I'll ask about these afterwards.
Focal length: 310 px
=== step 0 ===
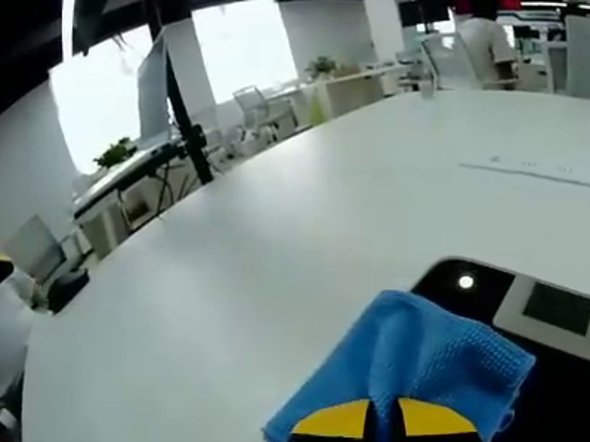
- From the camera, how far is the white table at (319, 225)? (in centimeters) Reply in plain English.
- That's 30cm.
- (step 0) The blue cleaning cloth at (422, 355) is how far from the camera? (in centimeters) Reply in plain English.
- 11cm, roughly.
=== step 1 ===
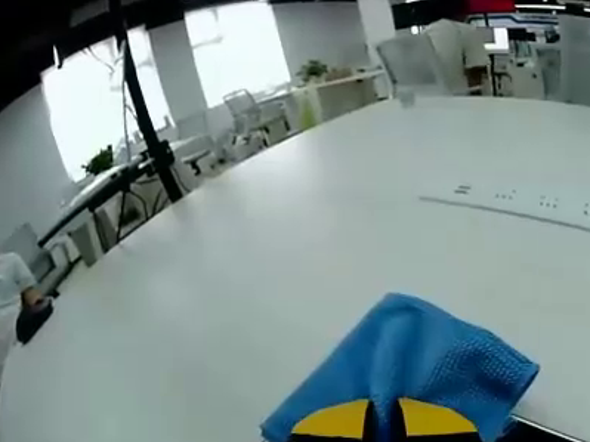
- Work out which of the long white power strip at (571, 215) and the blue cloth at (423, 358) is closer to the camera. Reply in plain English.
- The blue cloth sits closer.
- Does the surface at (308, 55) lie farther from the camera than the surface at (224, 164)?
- Yes.
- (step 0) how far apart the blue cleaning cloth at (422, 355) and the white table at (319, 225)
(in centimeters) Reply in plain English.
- My estimate is 20cm.
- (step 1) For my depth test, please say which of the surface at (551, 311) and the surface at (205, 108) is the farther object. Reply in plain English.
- It's the surface at (205, 108).
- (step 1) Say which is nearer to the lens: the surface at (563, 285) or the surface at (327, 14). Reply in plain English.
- The surface at (563, 285) is nearer the lens.
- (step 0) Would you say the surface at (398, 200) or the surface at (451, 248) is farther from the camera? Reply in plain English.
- That's the surface at (398, 200).
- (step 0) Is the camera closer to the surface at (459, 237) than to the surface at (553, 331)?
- No.
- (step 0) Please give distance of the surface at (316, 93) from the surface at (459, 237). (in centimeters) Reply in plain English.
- It comes to 371cm.
